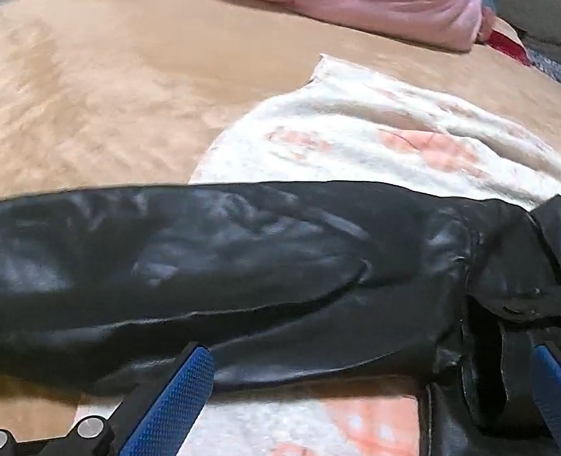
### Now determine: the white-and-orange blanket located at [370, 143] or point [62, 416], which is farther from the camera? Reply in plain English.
Looking at the white-and-orange blanket located at [370, 143] and point [62, 416], the one further back is the white-and-orange blanket located at [370, 143].

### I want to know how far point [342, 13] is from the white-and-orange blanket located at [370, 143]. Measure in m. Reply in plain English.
The distance of point [342, 13] from the white-and-orange blanket located at [370, 143] is about 0.587 m.

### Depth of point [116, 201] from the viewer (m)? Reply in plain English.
The camera is separated from point [116, 201] by 0.258 m.

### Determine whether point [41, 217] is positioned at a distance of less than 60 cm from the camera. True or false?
True

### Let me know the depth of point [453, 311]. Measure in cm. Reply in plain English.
The depth of point [453, 311] is 22.7 cm.

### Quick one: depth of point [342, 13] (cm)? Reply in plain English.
Point [342, 13] sits 82.2 cm from the camera.

